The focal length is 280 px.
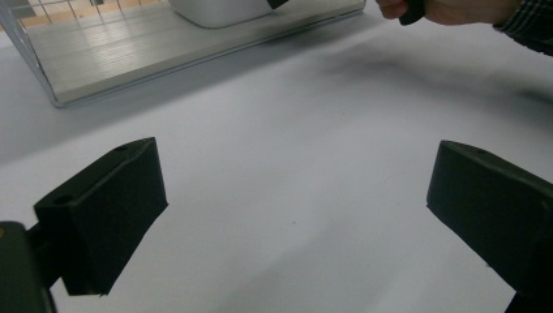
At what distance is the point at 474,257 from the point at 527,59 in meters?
0.304

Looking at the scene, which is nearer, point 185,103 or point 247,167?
point 247,167

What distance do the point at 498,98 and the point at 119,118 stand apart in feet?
1.141

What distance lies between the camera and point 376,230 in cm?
16.8

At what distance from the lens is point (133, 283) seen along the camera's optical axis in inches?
5.61

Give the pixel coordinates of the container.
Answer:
[215, 11]

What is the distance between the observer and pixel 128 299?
0.137 meters

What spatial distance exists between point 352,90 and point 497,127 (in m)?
0.127

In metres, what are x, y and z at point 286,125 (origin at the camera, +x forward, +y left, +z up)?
(0.232, -0.008, 0.025)

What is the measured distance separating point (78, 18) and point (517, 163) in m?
0.461

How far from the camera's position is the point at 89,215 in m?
0.061

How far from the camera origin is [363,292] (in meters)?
0.144

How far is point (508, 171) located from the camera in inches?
2.74

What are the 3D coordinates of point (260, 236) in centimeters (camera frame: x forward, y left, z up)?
(16.3, 0.9, -4.6)

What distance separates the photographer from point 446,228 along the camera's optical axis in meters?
0.171

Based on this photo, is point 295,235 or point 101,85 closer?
point 295,235

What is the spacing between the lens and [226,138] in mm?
218
